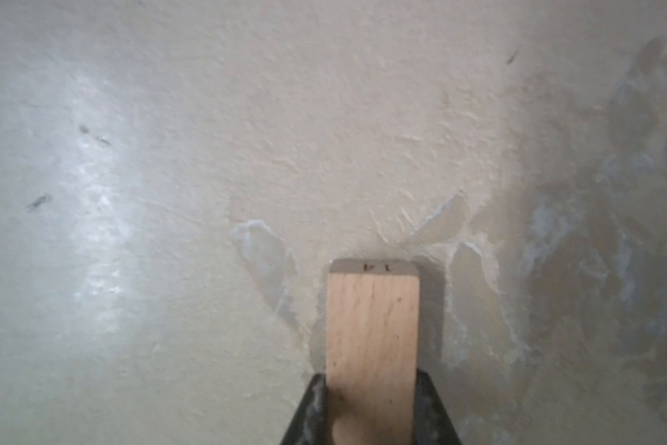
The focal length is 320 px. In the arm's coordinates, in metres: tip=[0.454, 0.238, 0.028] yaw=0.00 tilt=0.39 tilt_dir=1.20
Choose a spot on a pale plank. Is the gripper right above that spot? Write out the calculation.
Pale plank: at (372, 315)
Spot straight below the gripper: (363, 397)
Error right in the picture ~ 0.002 m
Error up in the picture ~ 0.027 m
Picture right, in the arm's axes = (cos(yaw), sin(yaw)) = (cos(0.00), sin(0.00)) = (1.000, 0.000)
Picture up, in the arm's axes = (-sin(yaw), cos(yaw)) = (0.000, 1.000)
Move = error right * picture right + error up * picture up = 0.002 * (1.000, 0.000) + 0.027 * (0.000, 1.000) = (0.002, 0.027) m
Target = tip + move = (0.454, 0.238) + (0.002, 0.027) = (0.456, 0.265) m
Length of the move = sqrt(0.002**2 + 0.027**2) = 0.027 m
Lined up (within 0.02 m)? 0.027 >= 0.02, so no
